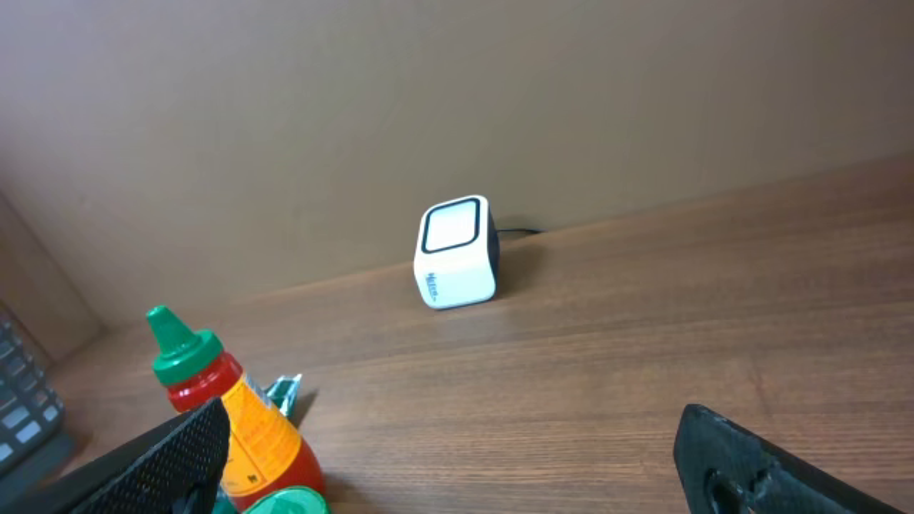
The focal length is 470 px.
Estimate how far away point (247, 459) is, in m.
0.300
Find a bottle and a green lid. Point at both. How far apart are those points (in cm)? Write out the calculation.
Bottle: at (272, 464), depth ≈ 30.9 cm
Green lid: at (192, 349), depth ≈ 28.5 cm
Offset in the image plane ≈ 9.2 cm
Depth offset = 30.9 - 28.5 = 2.4 cm
Distance = √(offset in the image plane² + depth offset²) = √(9.2² + 2.4²) = 9.5 cm
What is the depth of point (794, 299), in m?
0.365
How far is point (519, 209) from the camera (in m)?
0.628
